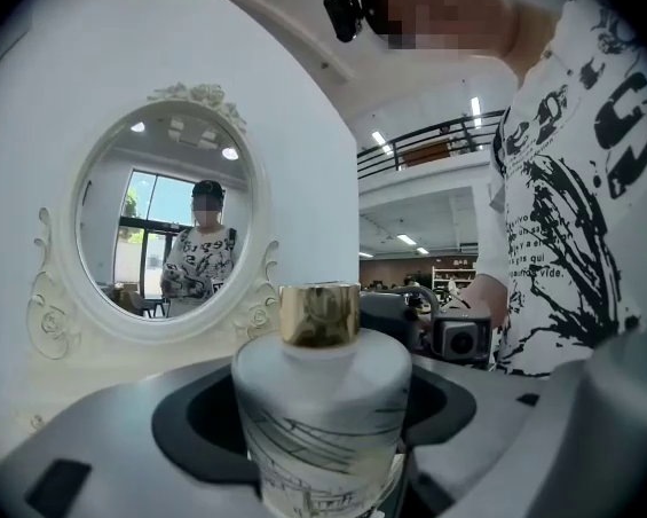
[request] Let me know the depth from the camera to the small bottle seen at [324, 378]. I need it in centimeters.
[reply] The small bottle seen at [324, 378] sits about 6.4cm away.
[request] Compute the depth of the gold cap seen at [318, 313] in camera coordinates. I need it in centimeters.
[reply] The gold cap seen at [318, 313] sits about 7.8cm away.
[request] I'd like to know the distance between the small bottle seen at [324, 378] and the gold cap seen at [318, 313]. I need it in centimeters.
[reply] approx 2.9cm
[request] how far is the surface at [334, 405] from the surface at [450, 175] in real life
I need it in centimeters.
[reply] About 317.4cm apart.
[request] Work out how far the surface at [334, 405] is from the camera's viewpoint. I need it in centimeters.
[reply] 5.5cm or so.
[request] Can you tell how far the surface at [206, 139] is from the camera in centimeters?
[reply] 39.9cm or so.
